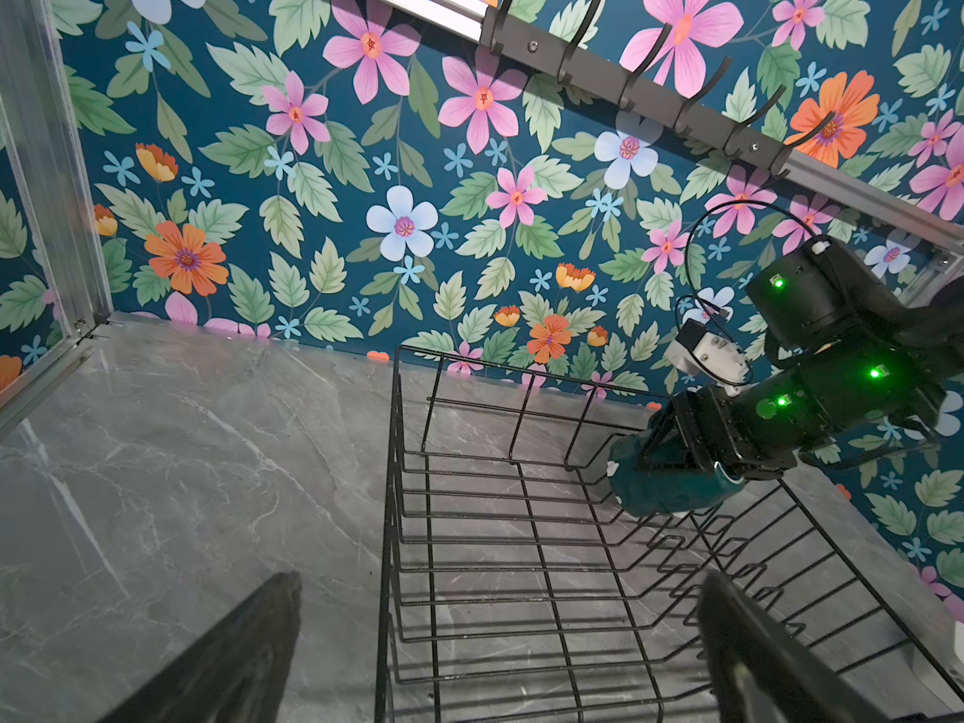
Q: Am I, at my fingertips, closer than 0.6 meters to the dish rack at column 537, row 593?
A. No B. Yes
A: B.
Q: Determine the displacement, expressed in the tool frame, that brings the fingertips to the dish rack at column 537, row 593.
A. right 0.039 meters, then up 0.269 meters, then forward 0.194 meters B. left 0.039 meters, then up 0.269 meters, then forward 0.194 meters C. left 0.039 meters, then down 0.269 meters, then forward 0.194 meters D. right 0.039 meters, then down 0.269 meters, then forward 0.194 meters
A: D.
